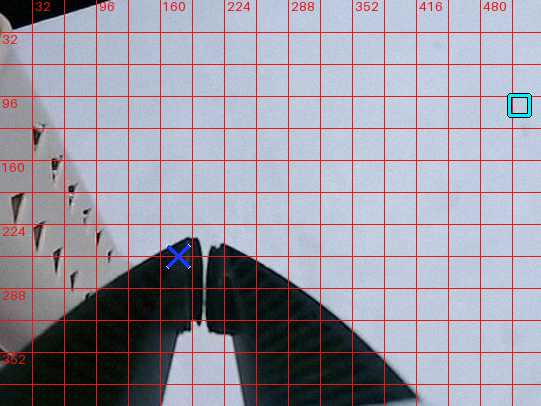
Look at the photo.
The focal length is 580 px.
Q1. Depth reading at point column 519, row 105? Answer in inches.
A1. 13.0

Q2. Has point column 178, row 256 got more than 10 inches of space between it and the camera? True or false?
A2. False

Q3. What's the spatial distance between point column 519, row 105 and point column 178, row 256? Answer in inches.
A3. 10.2

